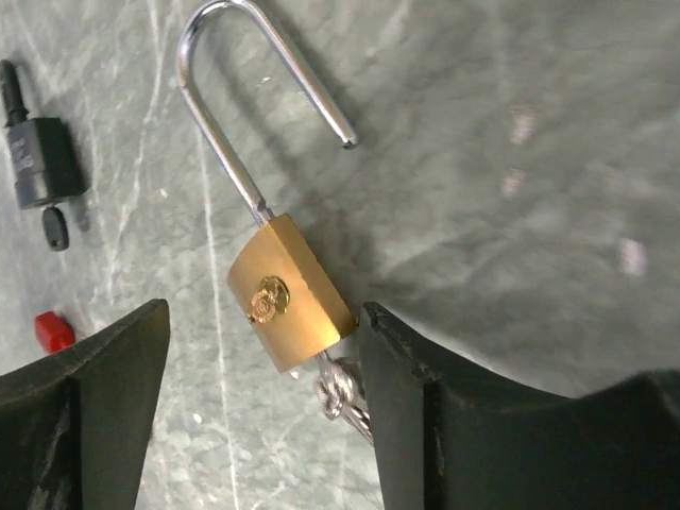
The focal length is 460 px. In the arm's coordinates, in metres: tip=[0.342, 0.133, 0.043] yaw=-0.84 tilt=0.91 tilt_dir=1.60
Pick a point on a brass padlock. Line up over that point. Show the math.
Brass padlock: at (294, 307)
Going straight down, the gripper lands at: (289, 299)
Gap right in the image ≈ 0.002 m
Gap up in the image ≈ -0.003 m
Image right, in the arm's axes = (cos(yaw), sin(yaw)) = (cos(-0.84), sin(-0.84)) = (0.667, -0.745)
Image up, in the arm's axes = (-sin(yaw), cos(yaw)) = (0.745, 0.667)
Move = gap right × image right + gap up × image up = 0.002 × (0.667, -0.745) + (-0.003) × (0.745, 0.667) = (-0.001, -0.003) m
New position = tip + move = (0.342, 0.133) + (-0.001, -0.003) = (0.341, 0.130) m
Length of the move = √((-0.001)² + (-0.003)²) = 0.003 m
Lined up before moving (within 0.02 m)? 0.003 < 0.02, so yes
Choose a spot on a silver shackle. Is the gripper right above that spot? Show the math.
Silver shackle: at (316, 92)
Going straight down, the gripper lands at: (289, 299)
Gap right in the image ≈ -0.004 m
Gap up in the image ≈ 0.066 m
Image right, in the arm's axes = (cos(yaw), sin(yaw)) = (cos(-0.84), sin(-0.84)) = (0.667, -0.745)
Image up, in the arm's axes = (-sin(yaw), cos(yaw)) = (0.745, 0.667)
Move = gap right × image right + gap up × image up = -0.004 × (0.667, -0.745) + 0.066 × (0.745, 0.667) = (0.047, 0.047) m
New position = tip + move = (0.342, 0.133) + (0.047, 0.047) = (0.389, 0.180) m
Length of the move = √(0.047² + 0.047²) = 0.066 m
Lined up (within 0.02 m)? 0.066 ≥ 0.02, so no
